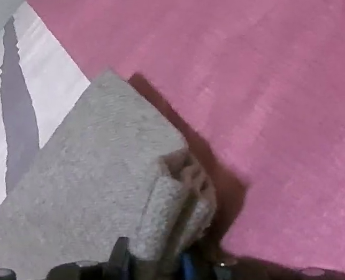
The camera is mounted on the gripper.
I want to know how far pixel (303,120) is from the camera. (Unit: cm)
14.9 centimeters
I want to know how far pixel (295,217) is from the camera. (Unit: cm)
13.0 centimeters
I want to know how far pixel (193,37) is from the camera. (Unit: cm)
24.1 centimeters
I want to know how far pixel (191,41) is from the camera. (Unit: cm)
24.0 centimeters
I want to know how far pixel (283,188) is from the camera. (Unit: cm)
14.0 centimeters
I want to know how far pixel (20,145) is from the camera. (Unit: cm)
37.4 centimeters
